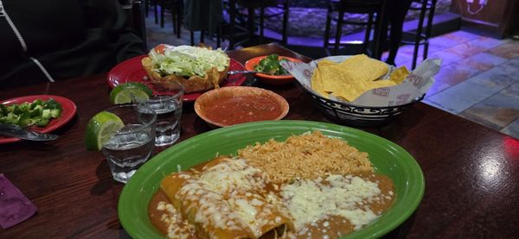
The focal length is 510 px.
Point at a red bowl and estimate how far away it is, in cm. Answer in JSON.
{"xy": [235, 93], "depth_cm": 74.7}
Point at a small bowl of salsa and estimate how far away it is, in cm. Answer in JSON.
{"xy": [240, 105], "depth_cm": 72.3}
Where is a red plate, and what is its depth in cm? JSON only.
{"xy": [139, 74], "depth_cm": 83.8}
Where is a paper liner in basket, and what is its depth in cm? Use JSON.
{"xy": [376, 94], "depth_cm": 68.5}
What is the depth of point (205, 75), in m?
0.764
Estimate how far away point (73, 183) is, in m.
0.581
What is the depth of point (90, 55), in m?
0.950
